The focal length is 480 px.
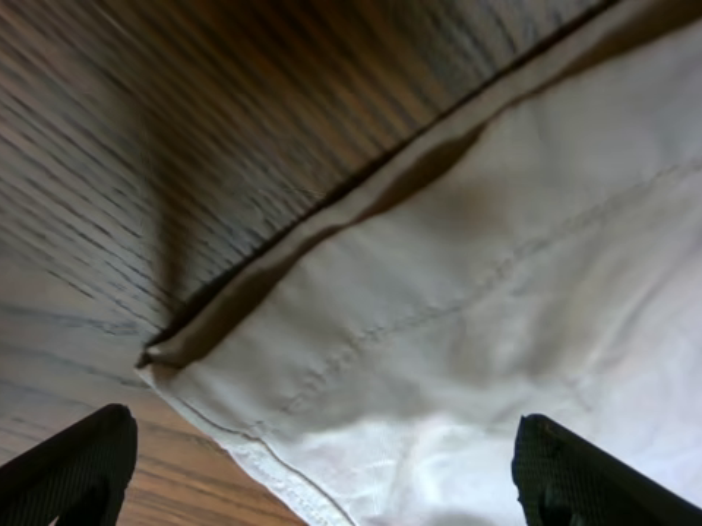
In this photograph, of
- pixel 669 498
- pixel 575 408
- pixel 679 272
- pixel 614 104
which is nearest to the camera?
pixel 669 498

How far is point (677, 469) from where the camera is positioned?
0.496 feet

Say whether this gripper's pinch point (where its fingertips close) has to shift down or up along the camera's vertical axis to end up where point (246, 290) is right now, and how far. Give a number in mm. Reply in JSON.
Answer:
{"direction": "up", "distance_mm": 28}

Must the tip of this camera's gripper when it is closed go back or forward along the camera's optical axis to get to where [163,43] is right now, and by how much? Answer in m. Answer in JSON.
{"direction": "back", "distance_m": 0.020}

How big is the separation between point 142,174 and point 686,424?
0.514 feet

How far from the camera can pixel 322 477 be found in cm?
13.6

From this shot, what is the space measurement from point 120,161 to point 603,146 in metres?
0.089

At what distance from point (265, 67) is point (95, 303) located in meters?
0.063

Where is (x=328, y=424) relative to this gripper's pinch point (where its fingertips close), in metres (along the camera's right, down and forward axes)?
(-0.001, 0.009, 0.032)

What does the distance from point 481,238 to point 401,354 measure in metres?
0.035

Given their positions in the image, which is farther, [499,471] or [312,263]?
[499,471]

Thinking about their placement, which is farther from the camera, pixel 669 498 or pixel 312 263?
pixel 312 263

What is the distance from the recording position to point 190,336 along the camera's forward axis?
0.358ft

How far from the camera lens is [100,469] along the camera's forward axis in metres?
0.079

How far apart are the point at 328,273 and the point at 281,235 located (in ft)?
0.045

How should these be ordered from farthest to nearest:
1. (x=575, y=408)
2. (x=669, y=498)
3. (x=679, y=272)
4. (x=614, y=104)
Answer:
1. (x=575, y=408)
2. (x=679, y=272)
3. (x=614, y=104)
4. (x=669, y=498)

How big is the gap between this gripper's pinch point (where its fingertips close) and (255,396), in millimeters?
32

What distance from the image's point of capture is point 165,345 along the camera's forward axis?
110 millimetres

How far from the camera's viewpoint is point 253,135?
3.32 inches

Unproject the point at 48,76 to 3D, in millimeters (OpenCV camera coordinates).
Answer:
(-50, -31, 76)

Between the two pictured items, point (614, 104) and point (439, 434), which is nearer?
point (614, 104)

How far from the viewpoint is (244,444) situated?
0.416 feet

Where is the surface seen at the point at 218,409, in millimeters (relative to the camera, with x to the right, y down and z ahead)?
(-35, 39, 123)

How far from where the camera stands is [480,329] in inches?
4.46

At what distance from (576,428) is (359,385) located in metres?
0.065

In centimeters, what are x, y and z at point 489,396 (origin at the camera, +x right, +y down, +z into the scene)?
(3.6, 3.5, 12.6)

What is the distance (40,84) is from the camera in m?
0.076
